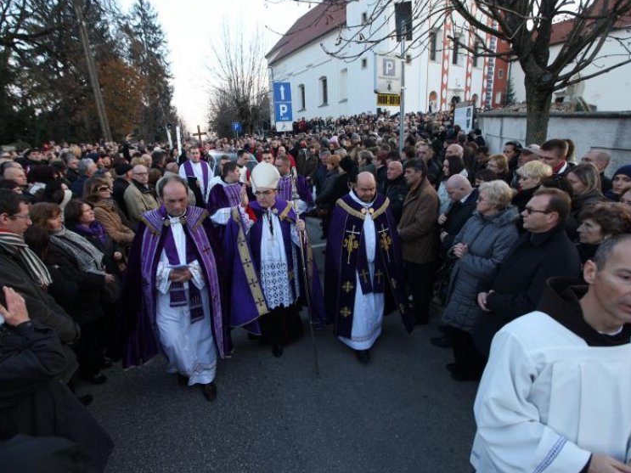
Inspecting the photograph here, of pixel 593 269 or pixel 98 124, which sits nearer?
pixel 593 269

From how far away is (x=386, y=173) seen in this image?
5.92 metres

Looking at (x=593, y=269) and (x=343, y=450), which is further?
(x=343, y=450)

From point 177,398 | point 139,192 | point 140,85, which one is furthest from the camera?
point 140,85

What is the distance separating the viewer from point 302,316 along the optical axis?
4.77m

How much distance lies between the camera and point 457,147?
18.9 feet

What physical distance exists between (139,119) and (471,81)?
2981 cm

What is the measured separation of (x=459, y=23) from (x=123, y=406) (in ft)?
91.6

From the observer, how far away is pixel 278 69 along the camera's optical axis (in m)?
50.6

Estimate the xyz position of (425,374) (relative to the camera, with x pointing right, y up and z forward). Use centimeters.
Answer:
(101, -127, 355)

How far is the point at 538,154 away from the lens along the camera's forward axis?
14.7ft

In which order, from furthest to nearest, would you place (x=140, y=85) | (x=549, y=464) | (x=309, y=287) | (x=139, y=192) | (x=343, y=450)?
(x=140, y=85) → (x=139, y=192) → (x=309, y=287) → (x=343, y=450) → (x=549, y=464)

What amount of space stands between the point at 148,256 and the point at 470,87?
132ft

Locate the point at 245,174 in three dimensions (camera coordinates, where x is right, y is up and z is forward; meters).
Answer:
(-1.24, 1.10, 6.79)

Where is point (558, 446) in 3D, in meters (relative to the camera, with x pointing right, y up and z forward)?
(0.91, -0.78, 1.43)

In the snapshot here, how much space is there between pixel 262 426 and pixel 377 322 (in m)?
1.55

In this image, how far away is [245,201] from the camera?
159 inches

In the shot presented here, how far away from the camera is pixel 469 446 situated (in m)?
2.71

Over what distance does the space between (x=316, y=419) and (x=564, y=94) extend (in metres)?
23.5

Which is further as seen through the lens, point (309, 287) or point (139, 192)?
point (139, 192)

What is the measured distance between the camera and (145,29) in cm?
4457

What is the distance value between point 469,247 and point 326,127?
73.7 ft

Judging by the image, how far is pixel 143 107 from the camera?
94.9ft
